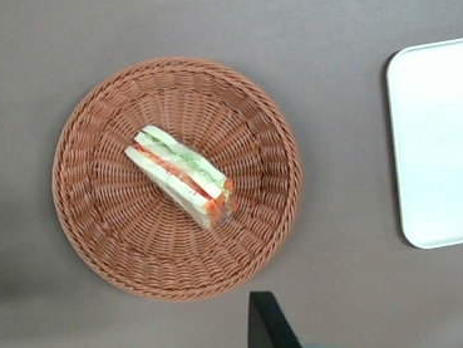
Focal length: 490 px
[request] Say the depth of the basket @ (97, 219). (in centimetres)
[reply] about 61.5 cm
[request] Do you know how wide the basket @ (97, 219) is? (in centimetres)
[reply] about 29.3 cm
